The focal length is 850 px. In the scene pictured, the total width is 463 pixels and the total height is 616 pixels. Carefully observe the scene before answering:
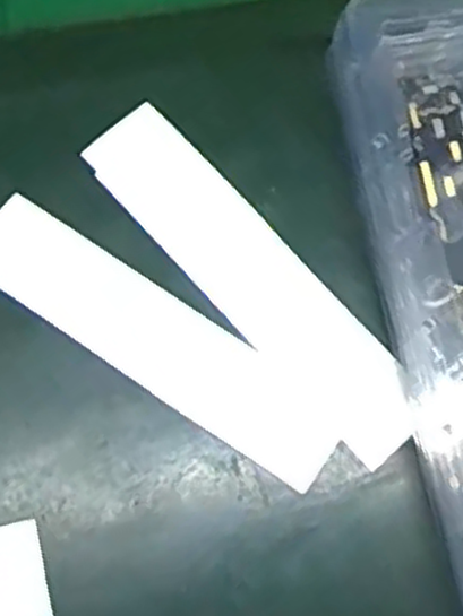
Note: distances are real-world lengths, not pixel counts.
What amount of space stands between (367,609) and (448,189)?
21.5 cm

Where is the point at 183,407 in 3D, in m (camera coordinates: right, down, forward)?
(-0.024, 0.051, 0.430)

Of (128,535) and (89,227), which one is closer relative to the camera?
(128,535)

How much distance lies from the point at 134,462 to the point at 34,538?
0.200 ft

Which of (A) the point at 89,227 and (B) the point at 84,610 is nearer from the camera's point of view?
(B) the point at 84,610

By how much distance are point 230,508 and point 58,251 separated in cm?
16.4

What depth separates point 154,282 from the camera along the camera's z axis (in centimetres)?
45.6

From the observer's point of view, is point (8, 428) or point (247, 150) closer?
point (8, 428)

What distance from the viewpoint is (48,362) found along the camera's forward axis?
0.440 meters

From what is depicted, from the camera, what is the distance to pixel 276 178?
18.47 inches

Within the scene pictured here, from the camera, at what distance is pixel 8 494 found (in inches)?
16.45

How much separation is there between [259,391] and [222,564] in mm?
88

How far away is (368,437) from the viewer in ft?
1.430

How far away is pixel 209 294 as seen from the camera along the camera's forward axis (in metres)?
0.457

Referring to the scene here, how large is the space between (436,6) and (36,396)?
299 mm

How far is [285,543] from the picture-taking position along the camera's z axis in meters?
0.422

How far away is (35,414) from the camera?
43.2 cm

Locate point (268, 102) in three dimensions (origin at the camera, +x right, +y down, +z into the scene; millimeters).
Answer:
(21, -117, 482)

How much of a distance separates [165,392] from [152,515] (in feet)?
0.203

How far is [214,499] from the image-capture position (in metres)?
0.424

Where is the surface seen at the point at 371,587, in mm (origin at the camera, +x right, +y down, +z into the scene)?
(68, 136, 415)
